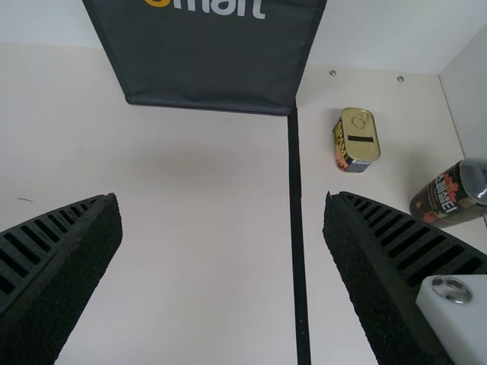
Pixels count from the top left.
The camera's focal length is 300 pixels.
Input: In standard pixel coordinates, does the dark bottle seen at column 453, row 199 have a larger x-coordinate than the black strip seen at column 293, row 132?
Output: Yes
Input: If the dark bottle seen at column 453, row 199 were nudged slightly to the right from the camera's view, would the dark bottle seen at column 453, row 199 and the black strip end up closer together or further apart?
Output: Further apart
